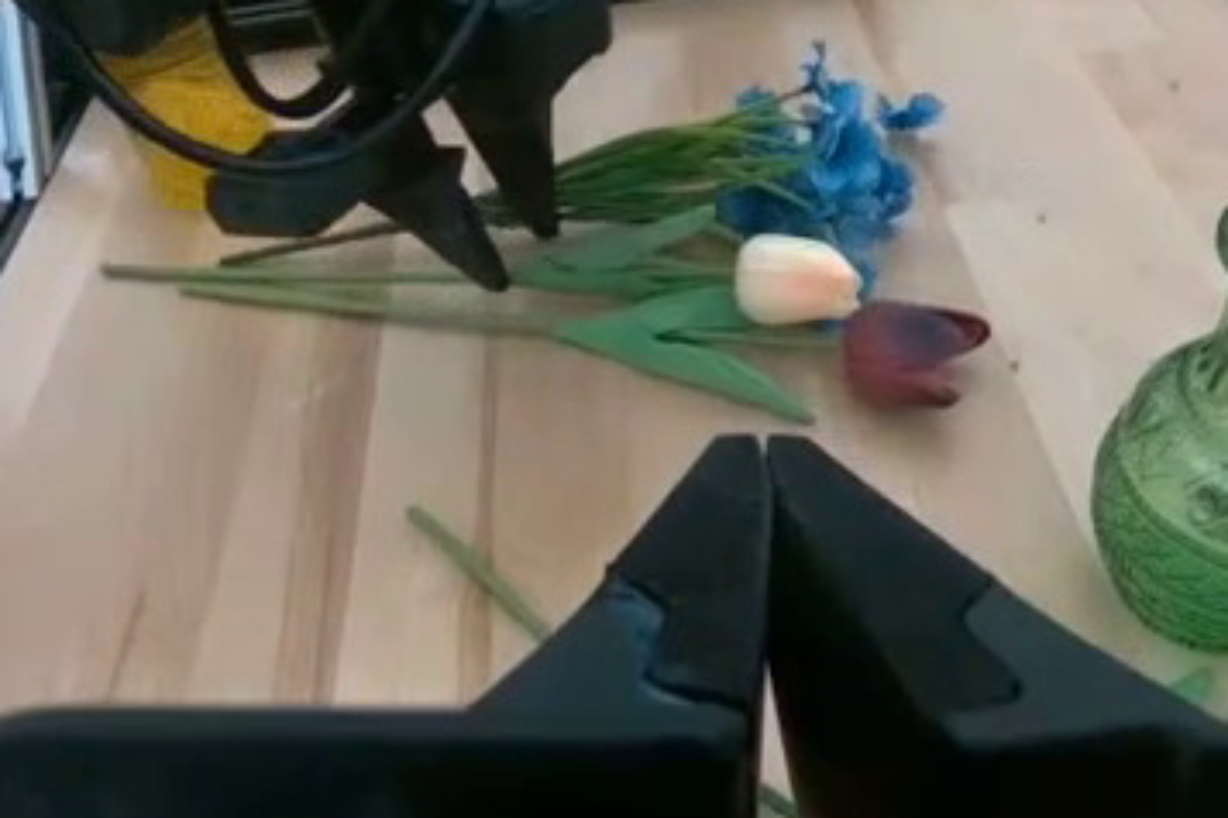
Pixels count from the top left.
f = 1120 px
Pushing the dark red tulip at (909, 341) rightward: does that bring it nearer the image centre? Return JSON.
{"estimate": "no"}
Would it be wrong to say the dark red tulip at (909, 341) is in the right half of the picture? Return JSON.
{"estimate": "no"}
